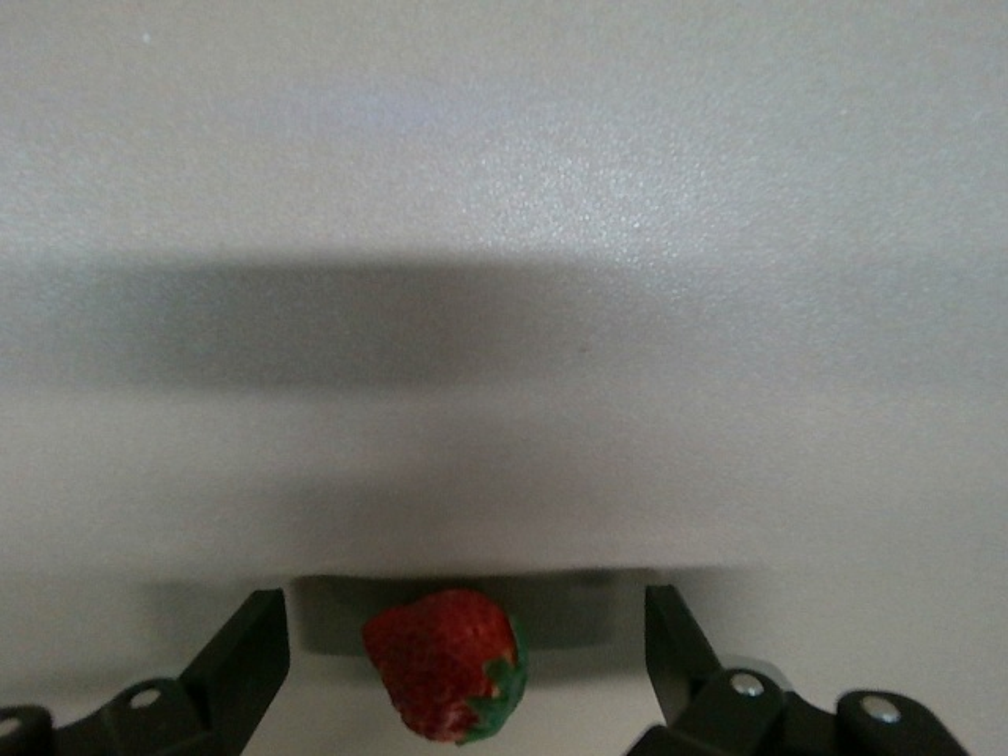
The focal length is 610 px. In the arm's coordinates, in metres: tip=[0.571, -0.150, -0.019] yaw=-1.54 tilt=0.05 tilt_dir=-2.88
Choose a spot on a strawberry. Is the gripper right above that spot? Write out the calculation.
Strawberry: pixel (446, 652)
Where the gripper would land: (467, 602)
Offset right in the image ≈ -0.004 m
Offset up in the image ≈ 0.006 m (measured parallel to the ground, though from here the point appears below the landing spot)
Image right, in the arm's axes = (cos(yaw), sin(yaw)) = (cos(-1.54), sin(-1.54)) = (0.031, -1.000)
Image up, in the arm's axes = (-sin(yaw), cos(yaw)) = (1.000, 0.031)
Move = offset right · image right + offset up · image up = -0.004 · (0.031, -1.000) + 0.006 · (1.000, 0.031) = (0.006, 0.004) m
New position = tip + move = (0.571, -0.150) + (0.006, 0.004) = (0.577, -0.146) m
Distance to move = √(0.006² + 0.004²) = 0.007 m
Lined up (within 0.02 m)? 0.007 < 0.02, so yes
